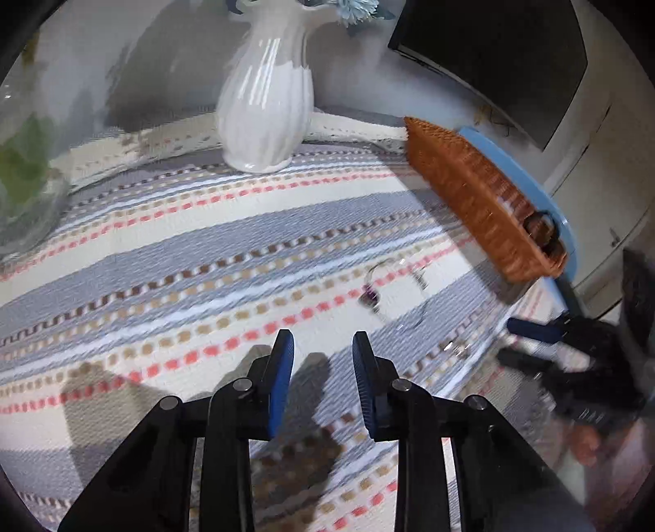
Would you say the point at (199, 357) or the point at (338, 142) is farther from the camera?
The point at (338, 142).
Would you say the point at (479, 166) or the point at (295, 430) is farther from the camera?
The point at (479, 166).
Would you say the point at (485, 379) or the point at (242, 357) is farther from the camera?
The point at (485, 379).
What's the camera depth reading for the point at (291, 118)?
18.3cm.
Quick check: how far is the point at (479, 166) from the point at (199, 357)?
47.5cm.
